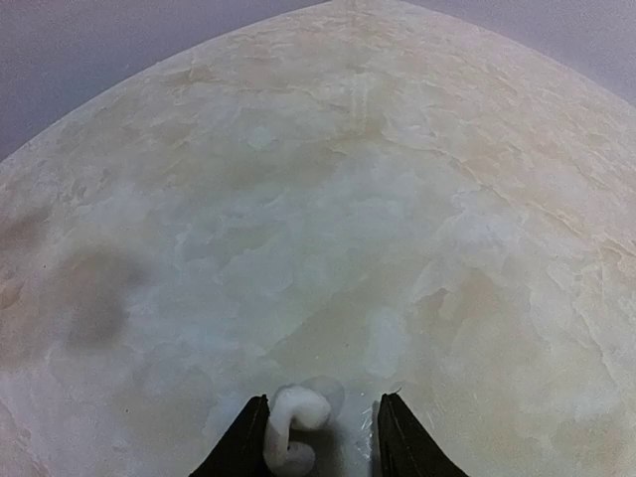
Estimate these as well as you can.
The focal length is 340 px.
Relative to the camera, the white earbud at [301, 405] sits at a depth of 0.092 m.
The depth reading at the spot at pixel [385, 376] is 0.104 m.
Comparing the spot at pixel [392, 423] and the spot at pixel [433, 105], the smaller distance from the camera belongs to the spot at pixel [392, 423].
